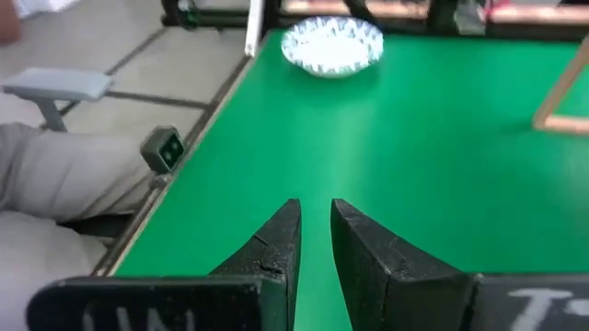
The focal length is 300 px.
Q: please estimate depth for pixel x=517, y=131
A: 0.41 m
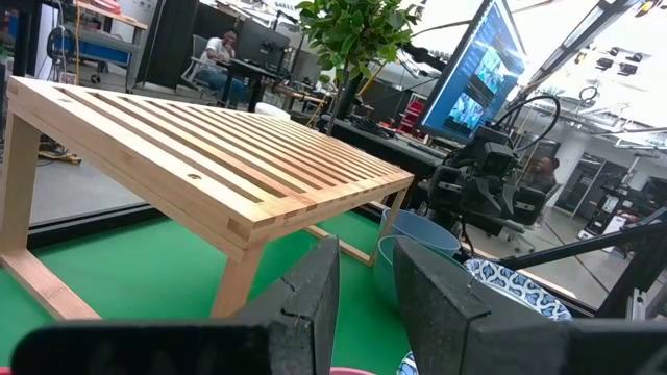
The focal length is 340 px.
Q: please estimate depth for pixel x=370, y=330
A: 0.40 m
